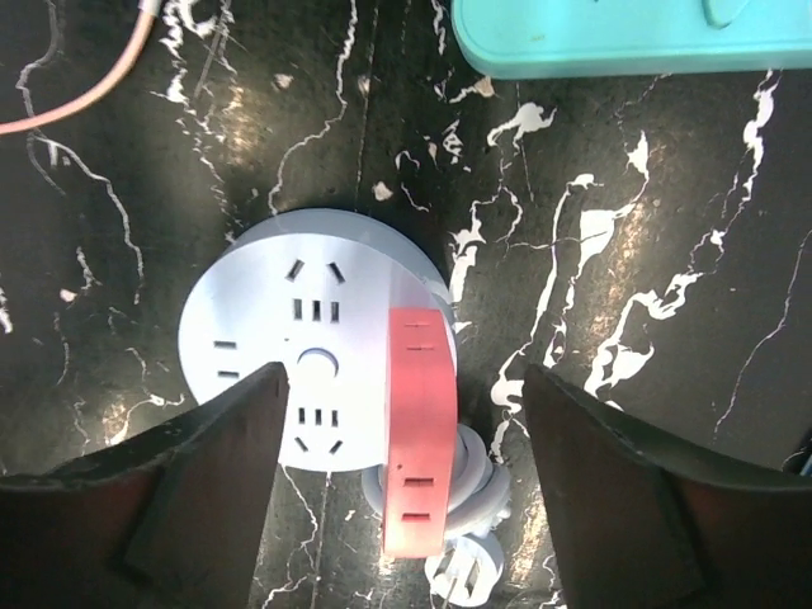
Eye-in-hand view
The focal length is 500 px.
Prompt: Should a hand pushing the round white socket hub toward the gripper rest on its left side, camera's view?
Response: Yes

Prompt: Is it true that the teal power strip is anywhere but the right half of the image?
Response: No

Prompt: A hand reaching in from which edge of the photo is less likely to knock the round white socket hub, right or left?
Response: Right

Prompt: If a torch held at the camera lights two identical objects, which ends up lit more strongly, the small white pronged plug at <463, 577> or the red plug at <418, 433>?
Response: The red plug

Prompt: Is it true or false that the teal power strip lies on the side of the small white pronged plug at <463, 577> opposite the right?
Response: False

Prompt: If the camera may only move in a straight line, which of the teal power strip or the small white pronged plug at <463, 577> is the shorter trip to bump?
Response: The teal power strip

